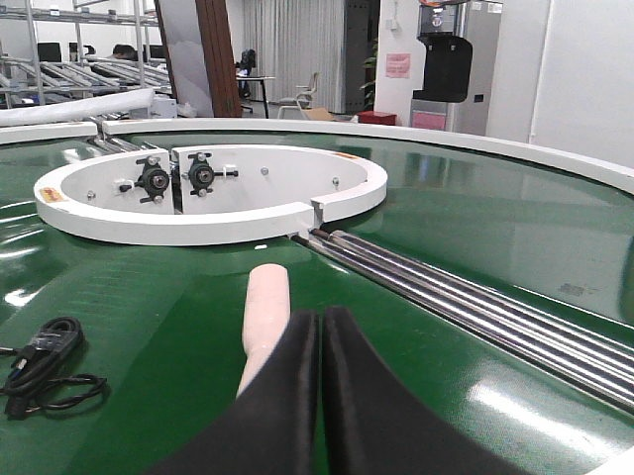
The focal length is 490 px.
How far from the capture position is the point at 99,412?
36.7 centimetres

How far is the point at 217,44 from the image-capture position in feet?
6.614

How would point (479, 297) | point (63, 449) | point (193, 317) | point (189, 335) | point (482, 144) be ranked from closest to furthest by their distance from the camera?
1. point (63, 449)
2. point (189, 335)
3. point (193, 317)
4. point (479, 297)
5. point (482, 144)

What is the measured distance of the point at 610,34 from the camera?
2.971 meters

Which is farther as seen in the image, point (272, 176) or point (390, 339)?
point (272, 176)

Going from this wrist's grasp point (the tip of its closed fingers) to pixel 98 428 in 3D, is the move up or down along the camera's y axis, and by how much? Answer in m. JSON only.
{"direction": "down", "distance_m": 0.119}

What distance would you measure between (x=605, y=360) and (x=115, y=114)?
1928mm

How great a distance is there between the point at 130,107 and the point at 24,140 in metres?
0.598

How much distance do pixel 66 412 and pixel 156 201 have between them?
0.785 metres

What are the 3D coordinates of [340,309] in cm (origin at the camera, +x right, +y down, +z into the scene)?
(0.5, 2.1, 11.3)

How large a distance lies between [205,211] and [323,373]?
44.46 inches

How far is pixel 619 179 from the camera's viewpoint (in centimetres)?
103.6

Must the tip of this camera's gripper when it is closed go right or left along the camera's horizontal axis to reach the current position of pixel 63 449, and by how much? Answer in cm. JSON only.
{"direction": "left", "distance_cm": 17.1}

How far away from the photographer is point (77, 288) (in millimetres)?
551

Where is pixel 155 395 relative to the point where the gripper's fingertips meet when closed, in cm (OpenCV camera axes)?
(-12.8, 10.7, 26.5)

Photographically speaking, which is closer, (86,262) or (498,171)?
(86,262)

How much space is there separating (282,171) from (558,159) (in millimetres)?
676

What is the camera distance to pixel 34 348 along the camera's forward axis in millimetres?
404

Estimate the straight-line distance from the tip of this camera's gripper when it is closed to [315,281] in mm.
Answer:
465

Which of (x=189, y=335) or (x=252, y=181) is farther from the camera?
(x=252, y=181)

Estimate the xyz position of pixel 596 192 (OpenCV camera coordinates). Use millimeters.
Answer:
(571, -58, 1012)

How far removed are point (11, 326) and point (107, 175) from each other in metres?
0.574

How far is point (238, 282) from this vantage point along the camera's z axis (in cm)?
57.5

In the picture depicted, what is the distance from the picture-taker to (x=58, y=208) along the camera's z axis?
27.58 inches

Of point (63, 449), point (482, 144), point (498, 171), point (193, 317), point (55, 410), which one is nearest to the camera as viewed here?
point (63, 449)

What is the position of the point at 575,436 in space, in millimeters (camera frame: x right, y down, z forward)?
(184, 156, 354)

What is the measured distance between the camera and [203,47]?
1.999 metres
